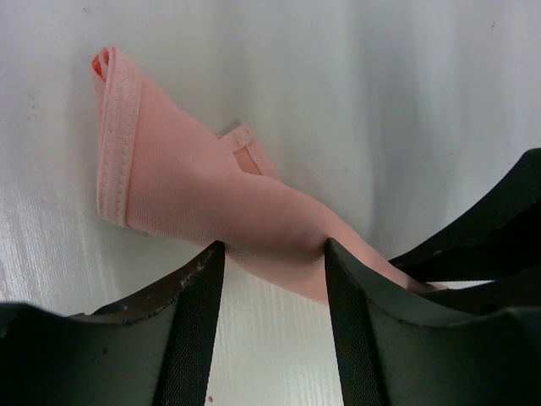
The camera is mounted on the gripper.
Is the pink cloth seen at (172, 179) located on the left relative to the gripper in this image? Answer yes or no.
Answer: yes
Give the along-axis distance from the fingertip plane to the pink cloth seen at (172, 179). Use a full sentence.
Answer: The forward distance from the fingertips along the approach axis to the pink cloth seen at (172, 179) is 12 millimeters.
